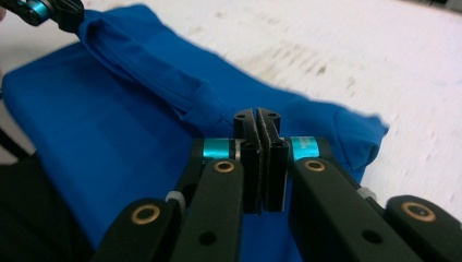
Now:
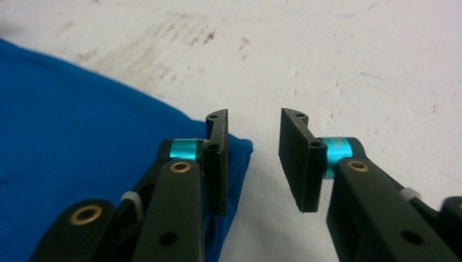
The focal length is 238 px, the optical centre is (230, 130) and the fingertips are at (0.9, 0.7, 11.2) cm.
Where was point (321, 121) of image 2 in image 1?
[418, 161]
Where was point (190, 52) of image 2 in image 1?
[305, 78]
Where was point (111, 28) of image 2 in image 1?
[236, 41]
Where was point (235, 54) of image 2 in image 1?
[345, 89]
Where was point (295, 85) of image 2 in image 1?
[397, 127]
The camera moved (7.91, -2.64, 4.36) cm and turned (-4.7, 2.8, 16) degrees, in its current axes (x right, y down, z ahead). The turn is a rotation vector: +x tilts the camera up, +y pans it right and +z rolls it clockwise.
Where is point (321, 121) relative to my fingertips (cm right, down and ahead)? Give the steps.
In image 1: (418, 161)
Lens distortion: small
With the camera's turn undone = (418, 161) rotated by (4.7, -2.8, -16) degrees = (399, 91)
Disparity in x = 399 - 321 = 78 px
Pixels from centre = 399 - 230 = 169 px
Depth = (focal length * move right - pixels from centre * move ahead) / disparity = (238 * 7.91 - 169 * 4.36) / 78 = (1882.58 - 736.84) / 78 = 1145.74 / 78 = 14.7 cm
Right of the camera = (x - centre x) * depth / focal length = (321 - 230) * 14.7 / 238 = 5.6 cm
Down from the camera = (y - centre y) * depth / focal length = (121 - 130) * 14.7 / 238 = -0.6 cm
Offset = (right, down, depth) - fingertips = (5.6, -0.6, 14.7) - (0.9, 0.7, 11.2) = (4.7, -1.3, 3.5) cm
If I closed now, would that point be between the fingertips? no
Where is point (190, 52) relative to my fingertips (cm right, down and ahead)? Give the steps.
In image 1: (305, 78)
Lens distortion: small
With the camera's turn undone = (305, 78) rotated by (4.7, -2.8, -16) degrees = (274, 41)
Disparity in x = 274 - 190 = 84 px
Pixels from centre = 274 - 230 = 44 px
Depth = (focal length * move right - pixels from centre * move ahead) / disparity = (238 * 7.91 - 44 * 4.36) / 84 = (1882.58 - 191.84) / 84 = 1690.74 / 84 = 20.1 cm
Right of the camera = (x - centre x) * depth / focal length = (190 - 230) * 20.1 / 238 = -3.4 cm
Down from the camera = (y - centre y) * depth / focal length = (52 - 130) * 20.1 / 238 = -6.6 cm
Offset = (right, down, depth) - fingertips = (-3.4, -6.6, 20.1) - (0.9, 0.7, 11.2) = (-4.3, -7.3, 8.9) cm
If I closed now, would that point be between the fingertips? no
